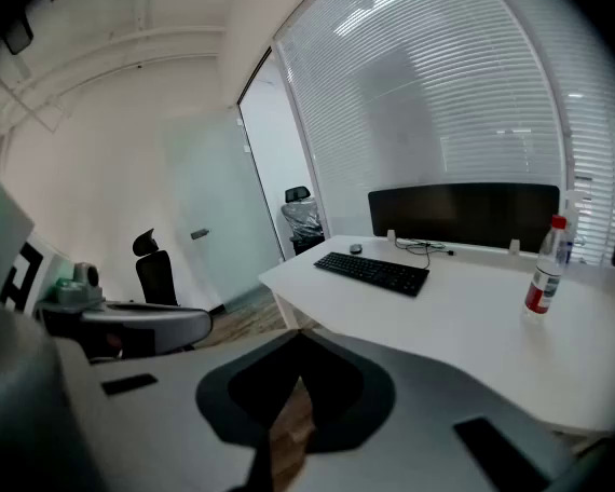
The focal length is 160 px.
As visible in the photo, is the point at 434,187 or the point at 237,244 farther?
the point at 237,244

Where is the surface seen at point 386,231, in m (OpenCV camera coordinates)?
(0.401, -0.075, 0.783)

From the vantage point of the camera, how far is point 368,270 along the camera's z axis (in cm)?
54.9

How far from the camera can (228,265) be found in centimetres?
173.0

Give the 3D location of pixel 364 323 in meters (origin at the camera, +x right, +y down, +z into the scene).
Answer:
(0.141, 0.189, 0.368)

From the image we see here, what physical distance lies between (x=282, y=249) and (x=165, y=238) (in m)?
1.34

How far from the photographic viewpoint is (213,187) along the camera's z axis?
1526mm

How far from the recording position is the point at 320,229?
2.13m

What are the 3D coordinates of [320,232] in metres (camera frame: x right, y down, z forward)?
(0.179, -0.178, 2.137)

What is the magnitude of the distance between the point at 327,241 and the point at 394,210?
448 mm

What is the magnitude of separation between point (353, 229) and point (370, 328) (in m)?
0.73

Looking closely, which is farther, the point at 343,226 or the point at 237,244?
the point at 237,244

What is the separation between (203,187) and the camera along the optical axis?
1477 mm

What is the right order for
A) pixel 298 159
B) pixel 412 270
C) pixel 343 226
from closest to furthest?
1. pixel 412 270
2. pixel 343 226
3. pixel 298 159

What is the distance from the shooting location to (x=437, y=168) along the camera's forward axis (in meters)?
0.53

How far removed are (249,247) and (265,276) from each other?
3.841 ft

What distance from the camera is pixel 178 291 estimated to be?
1.49 metres

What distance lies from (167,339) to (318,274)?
59.4 centimetres

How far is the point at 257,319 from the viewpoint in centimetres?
157.5

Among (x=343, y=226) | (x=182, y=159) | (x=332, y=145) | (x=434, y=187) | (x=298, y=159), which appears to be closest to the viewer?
(x=434, y=187)

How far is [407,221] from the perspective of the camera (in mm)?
681

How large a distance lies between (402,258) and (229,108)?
2205 millimetres

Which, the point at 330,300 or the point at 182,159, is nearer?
the point at 330,300
